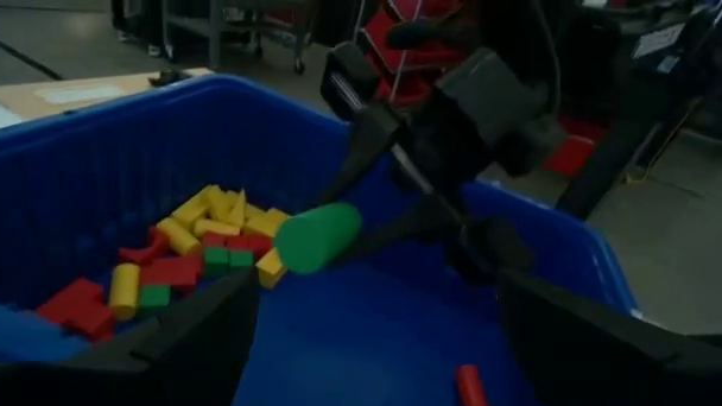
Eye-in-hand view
The lone red block seen at column 470, row 392: lateral and vertical shift needed to align the TCP? (Unit: millimeters) Number only. Positive means right and down.
[134, 290]
From the jaws, how far left or right is the green cylinder block seen at column 316, row 238? (Unit: millimeters) Number only. Count right as positive.
-27
Compute the distance along the gripper's forward axis from the finger tips to the green cylinder block seen at column 316, row 238. (Unit: millimeters) Number only.
94
